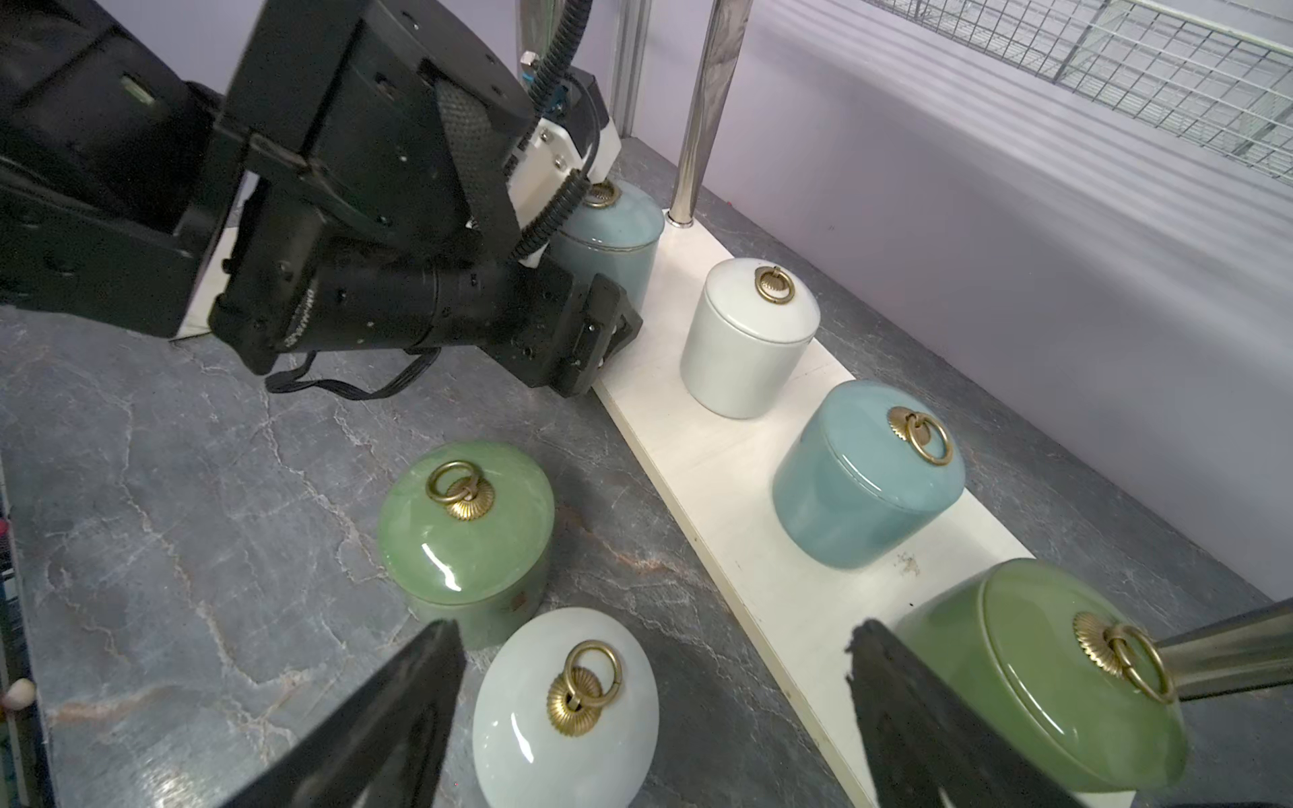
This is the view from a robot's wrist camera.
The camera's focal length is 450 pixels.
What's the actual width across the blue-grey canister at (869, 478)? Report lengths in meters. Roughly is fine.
0.10 meters
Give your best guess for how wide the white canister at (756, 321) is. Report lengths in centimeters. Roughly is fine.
7 centimeters
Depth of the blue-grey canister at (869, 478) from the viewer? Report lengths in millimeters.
211 millimeters
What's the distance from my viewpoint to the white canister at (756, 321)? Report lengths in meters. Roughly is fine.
0.27 meters
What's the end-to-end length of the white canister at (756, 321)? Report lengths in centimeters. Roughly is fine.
10 centimeters
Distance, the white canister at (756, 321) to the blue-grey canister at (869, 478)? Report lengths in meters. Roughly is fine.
0.10 meters
